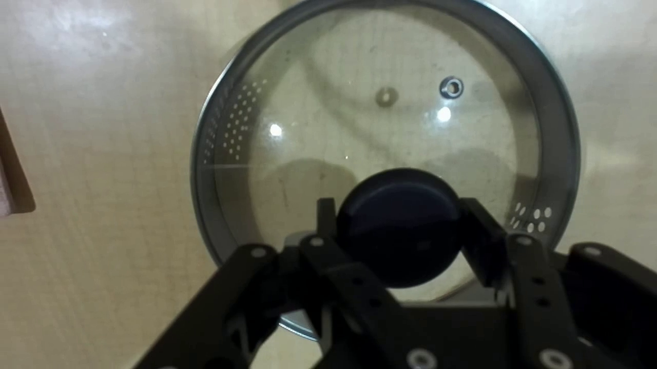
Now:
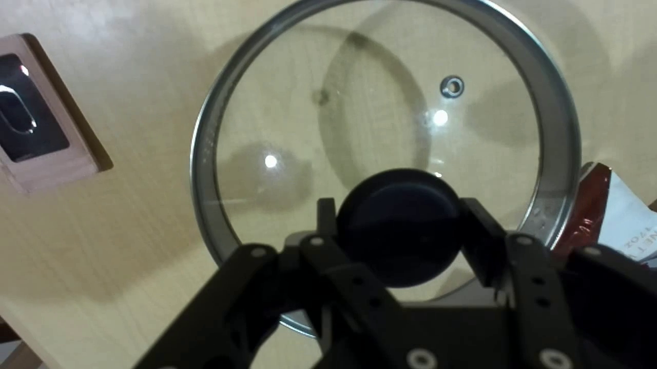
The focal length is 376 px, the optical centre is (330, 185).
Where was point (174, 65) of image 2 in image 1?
[150, 97]
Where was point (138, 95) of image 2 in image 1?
[92, 124]
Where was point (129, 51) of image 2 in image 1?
[94, 68]
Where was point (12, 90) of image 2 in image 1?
out of view
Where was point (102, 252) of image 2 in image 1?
out of view
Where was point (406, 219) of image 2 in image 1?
moved
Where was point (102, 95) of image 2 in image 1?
[44, 115]
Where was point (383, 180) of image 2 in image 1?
on the gripper
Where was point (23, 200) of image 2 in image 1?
out of view
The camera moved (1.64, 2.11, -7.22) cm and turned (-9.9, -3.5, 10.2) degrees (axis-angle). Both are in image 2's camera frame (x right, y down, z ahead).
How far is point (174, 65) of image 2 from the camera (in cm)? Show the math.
Match in image 1: (150, 97)
Lens distortion: small
Without the rotation = (150, 97) rotated by (9.9, 3.5, -10.2) degrees = (151, 62)
Parallax in x = 151 − 174 = -23 px
Pixels from centre = 151 − 330 = -179 px
Depth = (focal length × move right − pixels from centre × move ahead) / parallax = (376 × 1.64 − (-179) × (-7.22)) / (-23) = (616.64 − 1292.38) / (-23) = -675.74 / (-23) = 29.4 cm
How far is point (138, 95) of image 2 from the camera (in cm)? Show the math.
Match in image 1: (92, 124)
Lens distortion: small
Without the rotation = (92, 124) rotated by (9.9, 3.5, -10.2) degrees = (103, 101)
Parallax in x = 103 − 138 = -35 px
Pixels from centre = 103 − 330 = -227 px
Depth = (focal length × move right − pixels from centre × move ahead) / parallax = (376 × 1.64 − (-227) × (-7.22)) / (-35) = (616.64 − 1638.94) / (-35) = -1022.3 / (-35) = 29.2 cm
